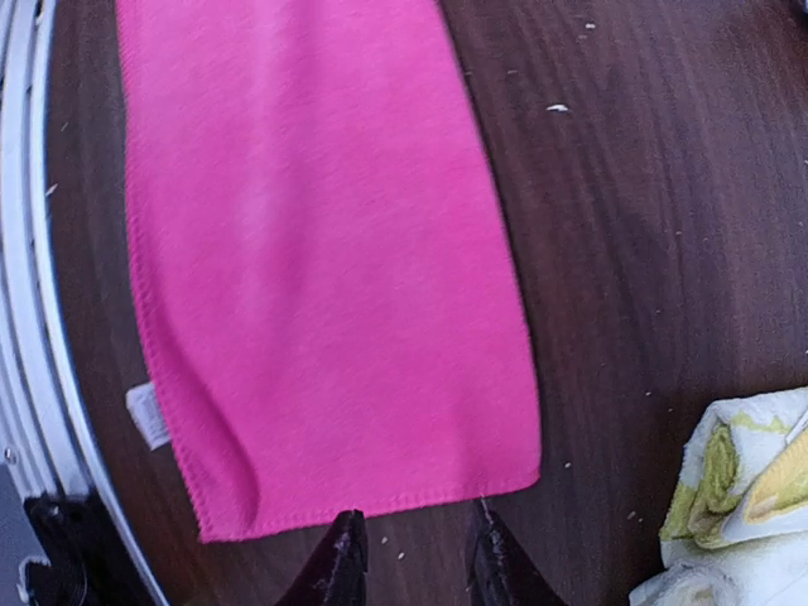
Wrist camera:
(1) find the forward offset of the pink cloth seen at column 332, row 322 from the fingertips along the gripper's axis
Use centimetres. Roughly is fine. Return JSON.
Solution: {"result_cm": 8}
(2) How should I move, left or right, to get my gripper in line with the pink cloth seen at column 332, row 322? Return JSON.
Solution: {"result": "left"}
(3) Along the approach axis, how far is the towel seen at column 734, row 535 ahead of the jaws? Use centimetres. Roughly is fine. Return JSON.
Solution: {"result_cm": 1}
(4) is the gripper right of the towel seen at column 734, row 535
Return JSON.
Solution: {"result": false}
